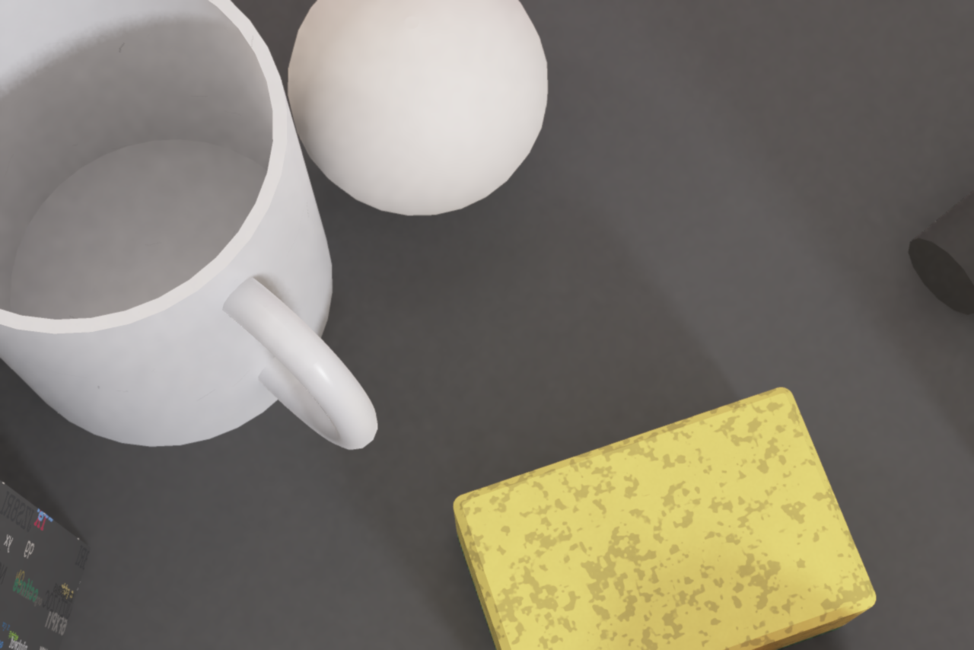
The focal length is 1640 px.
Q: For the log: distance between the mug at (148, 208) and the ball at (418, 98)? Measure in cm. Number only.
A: 10
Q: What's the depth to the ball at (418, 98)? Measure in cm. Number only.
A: 39
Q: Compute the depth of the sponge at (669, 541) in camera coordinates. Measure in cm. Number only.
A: 38
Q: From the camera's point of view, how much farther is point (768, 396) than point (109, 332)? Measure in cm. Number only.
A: 5
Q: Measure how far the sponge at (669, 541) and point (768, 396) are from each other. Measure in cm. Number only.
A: 4
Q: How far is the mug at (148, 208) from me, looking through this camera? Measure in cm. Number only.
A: 44
